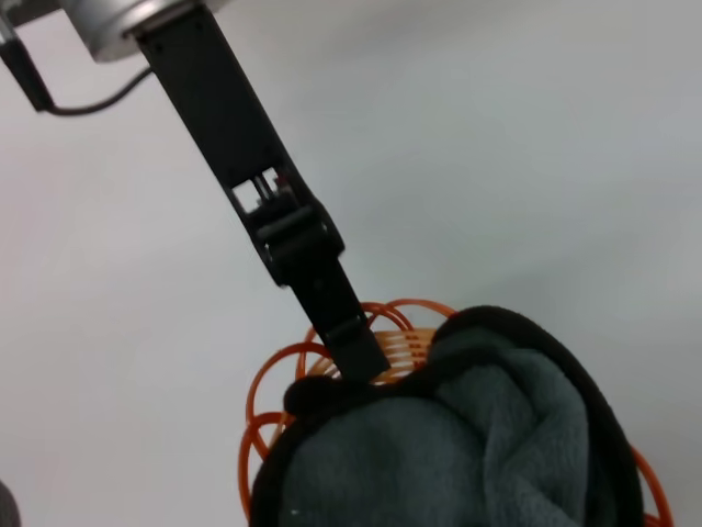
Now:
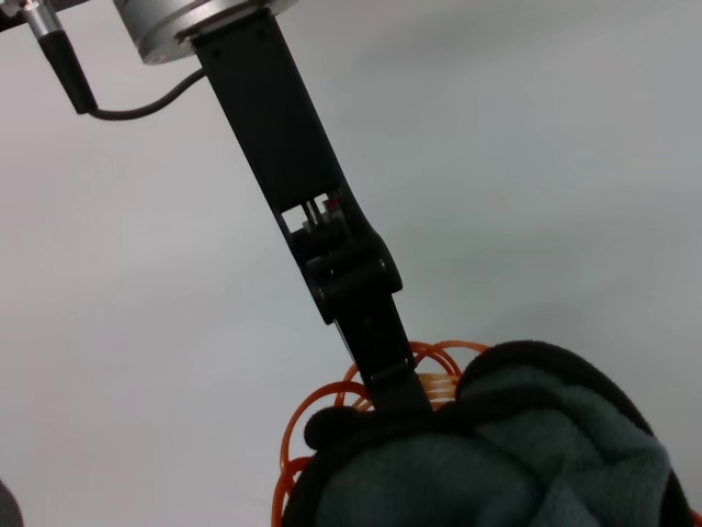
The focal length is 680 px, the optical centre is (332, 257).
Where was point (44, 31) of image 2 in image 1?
[2, 41]
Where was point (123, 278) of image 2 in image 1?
[98, 271]
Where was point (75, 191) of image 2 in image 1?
[45, 192]
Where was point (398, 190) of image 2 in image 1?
[355, 169]
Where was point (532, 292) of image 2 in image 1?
[485, 255]
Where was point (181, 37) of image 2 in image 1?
[126, 35]
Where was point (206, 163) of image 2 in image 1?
[170, 155]
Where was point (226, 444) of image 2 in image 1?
[208, 419]
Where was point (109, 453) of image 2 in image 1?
[97, 438]
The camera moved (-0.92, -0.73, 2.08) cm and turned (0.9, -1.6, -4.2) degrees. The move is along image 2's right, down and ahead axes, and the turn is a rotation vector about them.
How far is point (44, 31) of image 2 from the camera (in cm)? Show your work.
In image 1: (2, 41)
Lens distortion: small
Corrected for the turn = (2, 41) rotated by (-0.9, 1.6, 4.2) degrees = (43, 33)
Disparity in y = 33 - 31 = 2 px, too small to triangulate
Estimated depth ≈ 17.7 cm
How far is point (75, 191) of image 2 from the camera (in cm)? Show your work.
In image 1: (45, 192)
Lens distortion: small
Corrected for the turn = (45, 192) rotated by (-0.9, 1.6, 4.2) degrees = (73, 184)
Disparity in y = 184 - 191 = -7 px, too small to triangulate
Estimated depth ≈ 43.9 cm
